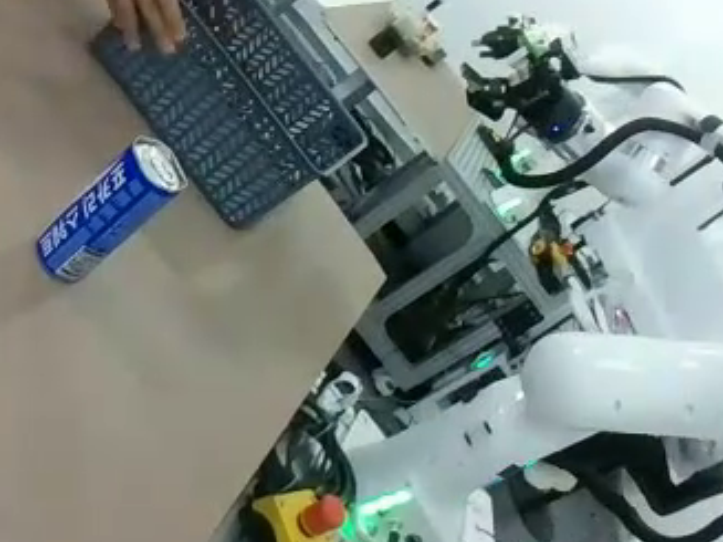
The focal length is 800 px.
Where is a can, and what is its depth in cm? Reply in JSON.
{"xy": [142, 178], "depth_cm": 57.1}
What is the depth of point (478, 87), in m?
1.01
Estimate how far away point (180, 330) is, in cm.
72.6
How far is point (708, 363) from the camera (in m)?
0.79
